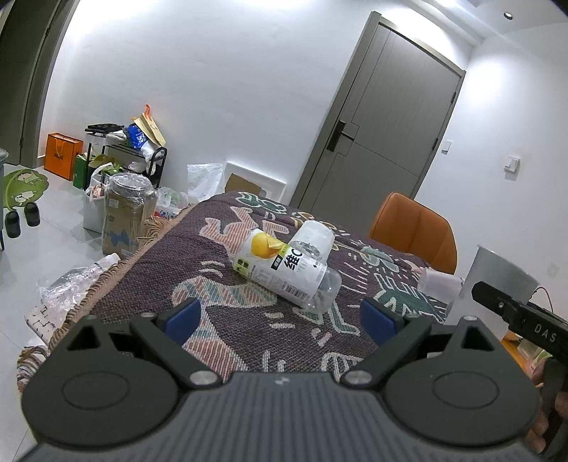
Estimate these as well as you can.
What is the length of the labelled plastic bottle @ [265, 260] at its widest or tallest, whichever is longer?
A) 0.082 m
B) 0.131 m
B) 0.131 m

What would you say the width of the labelled plastic bottle @ [265, 260] is?
A) 0.034 m
B) 0.059 m
C) 0.104 m
B) 0.059 m

Which one is closer to the lens, the labelled plastic bottle @ [265, 260] or the frosted cup @ [490, 268], in this image?
A) the labelled plastic bottle
B) the frosted cup
B) the frosted cup

The frosted cup @ [490, 268] and the labelled plastic bottle @ [265, 260]: distance?
A) 0.240 m
B) 0.425 m
A) 0.240 m

